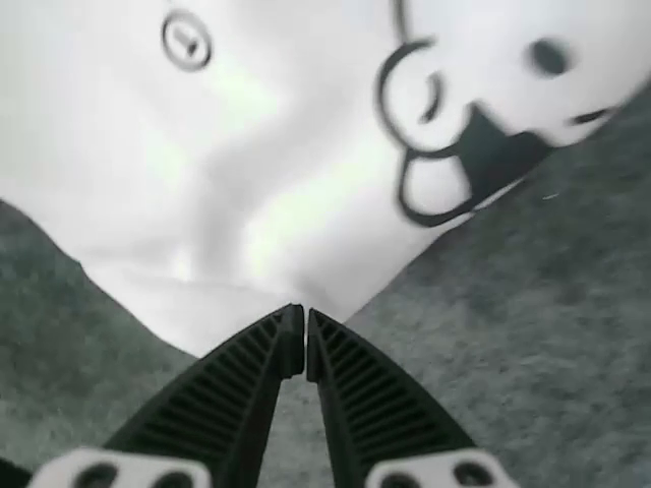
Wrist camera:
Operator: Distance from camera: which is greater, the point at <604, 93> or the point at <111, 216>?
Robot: The point at <111, 216>.
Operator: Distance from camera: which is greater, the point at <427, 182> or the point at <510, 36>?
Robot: The point at <427, 182>.
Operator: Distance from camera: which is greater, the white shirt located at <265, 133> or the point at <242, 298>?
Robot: The point at <242, 298>.
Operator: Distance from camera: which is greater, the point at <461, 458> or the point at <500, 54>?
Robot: The point at <500, 54>.
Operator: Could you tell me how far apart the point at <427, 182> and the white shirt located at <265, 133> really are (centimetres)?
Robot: Approx. 4.9 cm.
